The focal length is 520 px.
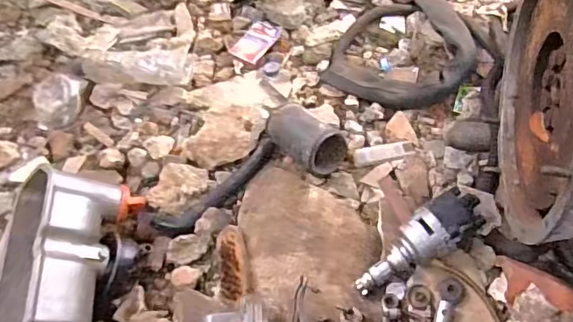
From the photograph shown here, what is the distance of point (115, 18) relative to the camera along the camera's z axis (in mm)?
1171

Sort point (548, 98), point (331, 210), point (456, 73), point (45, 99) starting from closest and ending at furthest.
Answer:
point (548, 98), point (331, 210), point (456, 73), point (45, 99)

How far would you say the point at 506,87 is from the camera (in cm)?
71.1

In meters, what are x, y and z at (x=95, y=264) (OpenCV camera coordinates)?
(-0.219, 0.121, 0.697)

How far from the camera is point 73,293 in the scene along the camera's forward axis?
654 millimetres

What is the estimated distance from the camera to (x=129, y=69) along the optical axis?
982mm

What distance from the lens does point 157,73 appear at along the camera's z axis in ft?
3.204

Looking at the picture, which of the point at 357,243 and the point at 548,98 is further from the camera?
the point at 357,243

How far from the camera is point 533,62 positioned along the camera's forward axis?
2.019ft

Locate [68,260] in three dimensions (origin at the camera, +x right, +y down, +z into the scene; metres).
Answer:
(-0.239, 0.110, 0.670)

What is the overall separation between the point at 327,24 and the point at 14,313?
2.306ft

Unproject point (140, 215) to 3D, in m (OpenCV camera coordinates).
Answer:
(-0.203, 0.076, 0.827)

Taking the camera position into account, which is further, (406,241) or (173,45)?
(173,45)

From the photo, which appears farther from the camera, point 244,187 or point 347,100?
point 347,100

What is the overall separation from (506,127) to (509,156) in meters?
0.047

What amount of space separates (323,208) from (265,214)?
0.277 feet

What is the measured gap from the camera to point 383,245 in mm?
732

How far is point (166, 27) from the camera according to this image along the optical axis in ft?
3.620

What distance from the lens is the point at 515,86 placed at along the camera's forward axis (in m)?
0.688

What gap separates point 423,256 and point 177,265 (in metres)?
0.340

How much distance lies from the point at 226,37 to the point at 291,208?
0.460 m

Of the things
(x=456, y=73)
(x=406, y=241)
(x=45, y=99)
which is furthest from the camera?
(x=45, y=99)

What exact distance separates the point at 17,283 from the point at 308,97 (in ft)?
1.656
